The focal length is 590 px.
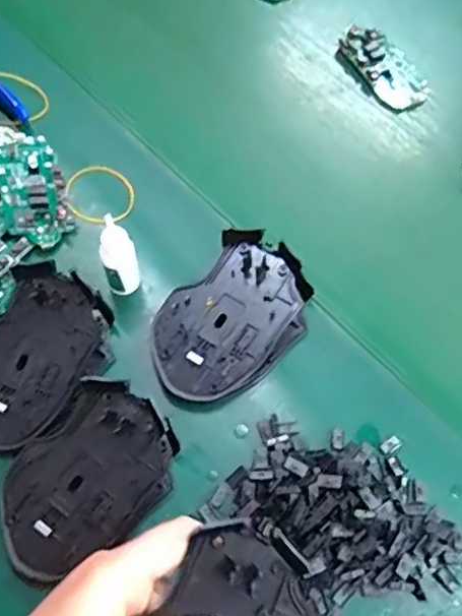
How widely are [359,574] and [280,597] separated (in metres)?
0.081

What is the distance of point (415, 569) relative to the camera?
0.335 meters

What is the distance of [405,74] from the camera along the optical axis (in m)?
0.525

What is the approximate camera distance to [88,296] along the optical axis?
0.381 metres

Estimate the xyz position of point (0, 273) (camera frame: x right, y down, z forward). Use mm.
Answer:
(-158, -23, 404)

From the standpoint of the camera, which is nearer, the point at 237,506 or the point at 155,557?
the point at 155,557

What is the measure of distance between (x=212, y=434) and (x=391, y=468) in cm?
11.2

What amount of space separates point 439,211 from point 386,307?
8.7cm

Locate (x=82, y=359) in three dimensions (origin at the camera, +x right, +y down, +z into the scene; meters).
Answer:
(-0.093, 0.032, 0.370)

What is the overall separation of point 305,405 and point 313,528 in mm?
81

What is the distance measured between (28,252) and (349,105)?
29.5cm

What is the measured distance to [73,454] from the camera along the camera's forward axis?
345mm

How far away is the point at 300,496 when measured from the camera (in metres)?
0.339

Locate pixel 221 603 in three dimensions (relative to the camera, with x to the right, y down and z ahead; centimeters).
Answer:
(-0.4, 13.5, 26.7)

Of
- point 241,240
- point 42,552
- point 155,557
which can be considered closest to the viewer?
point 155,557

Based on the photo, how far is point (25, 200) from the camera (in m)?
0.428

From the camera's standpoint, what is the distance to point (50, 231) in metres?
0.424

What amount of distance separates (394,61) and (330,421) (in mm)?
333

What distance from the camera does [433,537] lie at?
34.4cm

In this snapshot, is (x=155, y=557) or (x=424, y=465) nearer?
(x=155, y=557)

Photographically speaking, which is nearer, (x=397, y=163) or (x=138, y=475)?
(x=138, y=475)

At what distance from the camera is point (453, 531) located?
0.346 m

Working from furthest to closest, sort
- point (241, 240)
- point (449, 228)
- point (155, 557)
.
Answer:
1. point (449, 228)
2. point (241, 240)
3. point (155, 557)
